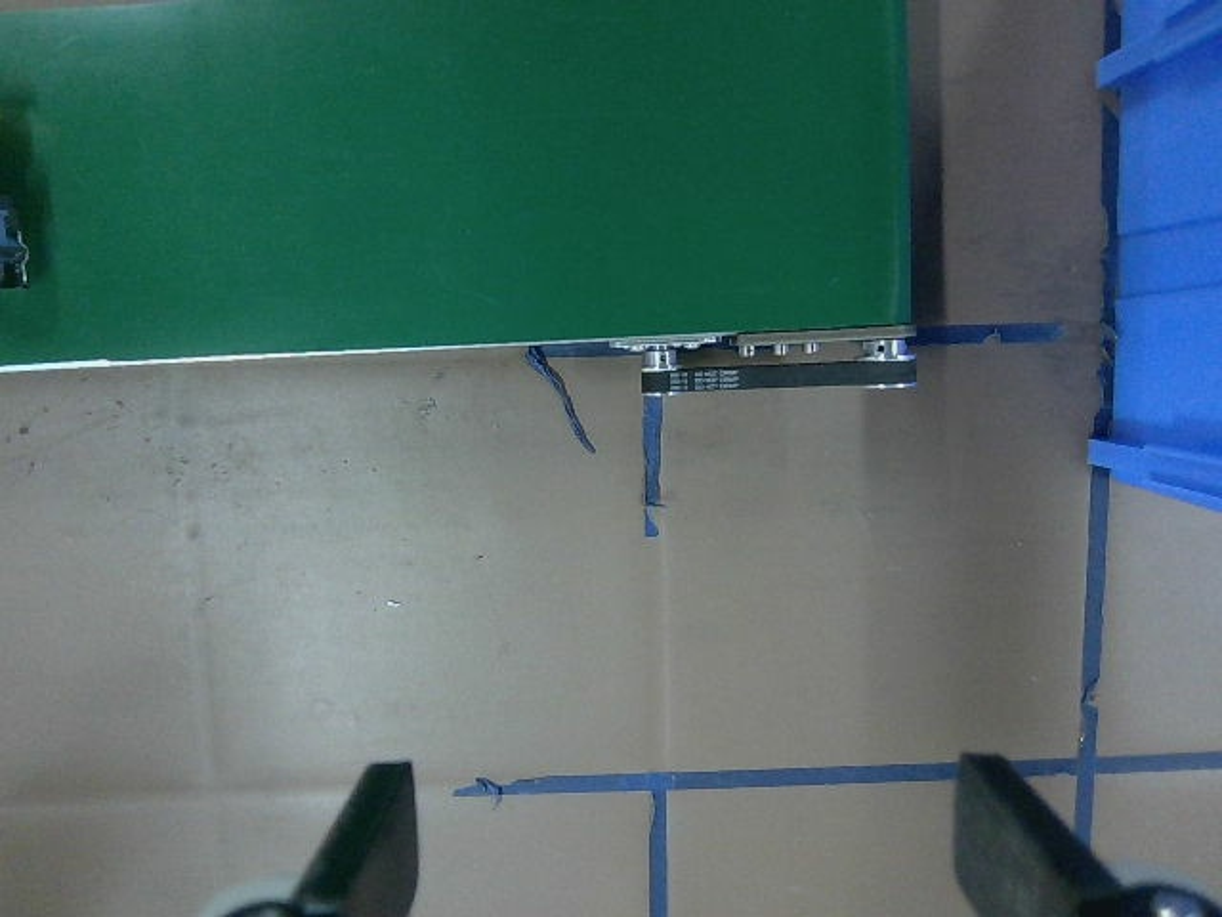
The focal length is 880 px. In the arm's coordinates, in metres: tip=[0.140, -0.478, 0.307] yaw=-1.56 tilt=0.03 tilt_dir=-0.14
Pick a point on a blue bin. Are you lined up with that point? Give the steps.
Blue bin: at (1165, 447)
Where the gripper would land: (637, 532)
Offset right in the picture ≈ 0.240 m
Offset up in the picture ≈ 0.044 m
Picture right, in the arm's axes = (cos(yaw), sin(yaw)) = (cos(-1.56), sin(-1.56)) = (0.011, -1.000)
Picture up, in the arm's axes = (-sin(yaw), cos(yaw)) = (1.000, 0.011)
Move = offset right × picture right + offset up × picture up = 0.240 × (0.011, -1.000) + 0.044 × (1.000, 0.011) = (0.047, -0.240) m
Goal = tip + move = (0.140, -0.478) + (0.047, -0.240) = (0.187, -0.718) m
Length of the move = √(0.047² + (-0.240)²) = 0.245 m
Lined up (within 0.02 m)? 0.245 ≥ 0.02, so no
